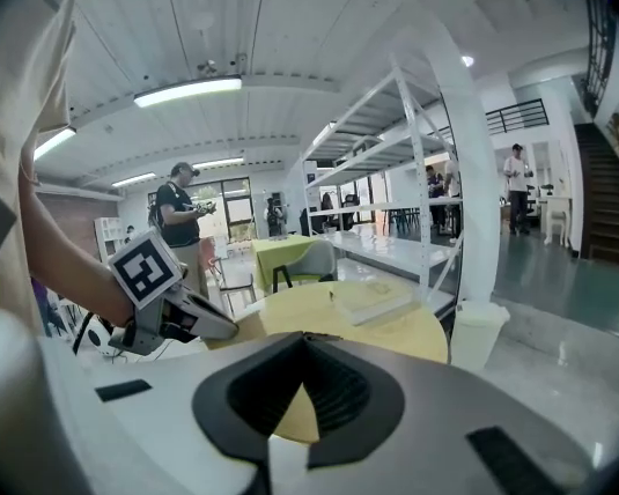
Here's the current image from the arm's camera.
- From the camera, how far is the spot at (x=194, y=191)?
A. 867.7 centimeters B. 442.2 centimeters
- B. 442.2 centimeters
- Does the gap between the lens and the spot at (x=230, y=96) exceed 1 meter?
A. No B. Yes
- B. Yes
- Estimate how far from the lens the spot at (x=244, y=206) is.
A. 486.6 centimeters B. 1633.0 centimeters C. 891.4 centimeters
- A. 486.6 centimeters
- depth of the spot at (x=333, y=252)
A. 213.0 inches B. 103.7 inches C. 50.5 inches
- C. 50.5 inches
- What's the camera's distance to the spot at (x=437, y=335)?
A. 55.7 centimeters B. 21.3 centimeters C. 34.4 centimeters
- C. 34.4 centimeters
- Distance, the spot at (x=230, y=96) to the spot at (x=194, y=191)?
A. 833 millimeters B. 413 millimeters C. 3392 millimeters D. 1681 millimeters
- C. 3392 millimeters
